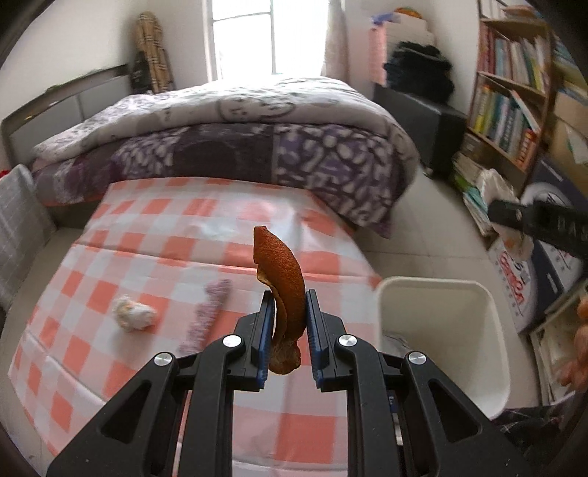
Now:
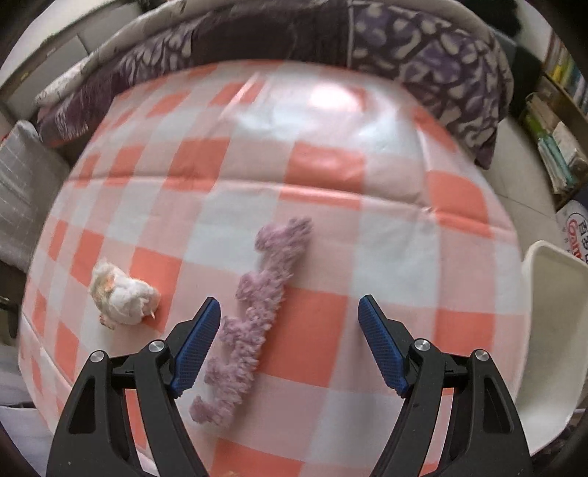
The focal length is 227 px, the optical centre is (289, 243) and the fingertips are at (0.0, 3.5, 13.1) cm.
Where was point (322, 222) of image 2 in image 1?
[237, 281]
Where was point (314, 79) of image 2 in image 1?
[247, 197]
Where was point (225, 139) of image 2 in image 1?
[193, 239]
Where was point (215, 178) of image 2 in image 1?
[188, 260]
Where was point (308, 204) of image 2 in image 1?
[232, 273]
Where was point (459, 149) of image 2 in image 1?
[339, 232]
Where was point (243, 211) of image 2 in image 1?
[201, 277]
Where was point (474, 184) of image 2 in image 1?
[335, 253]
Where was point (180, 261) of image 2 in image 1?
[168, 299]
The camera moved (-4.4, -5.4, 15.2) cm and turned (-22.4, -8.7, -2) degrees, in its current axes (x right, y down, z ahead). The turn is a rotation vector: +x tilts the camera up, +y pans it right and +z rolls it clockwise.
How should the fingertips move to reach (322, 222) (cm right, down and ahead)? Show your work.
In image 1: (237, 281)
Lens distortion: too large to triangulate
Estimated depth ~ 14.2 cm
Right of the camera = (x - centre x) * depth / focal length = (322 - 289) * 14.2 / 227 = 2.1 cm
Down from the camera = (y - centre y) * depth / focal length = (222 - 243) * 14.2 / 227 = -1.3 cm
Offset = (right, down, depth) - fingertips = (2.1, -1.3, 14.2) - (0.0, 3.5, 13.1) = (2.1, -4.8, 1.1) cm
Between the fingers? no
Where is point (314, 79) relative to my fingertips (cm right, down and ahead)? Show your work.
In image 1: (247, 197)
Lens distortion: too large to triangulate
Estimated depth ~ 21.5 cm
Right of the camera ~ 2.9 cm
Down from the camera ~ -19.4 cm
Offset = (right, down, depth) - fingertips = (2.9, -19.4, 21.5) - (0.0, 3.5, 13.1) = (2.9, -22.9, 8.4) cm
Between the fingers? no
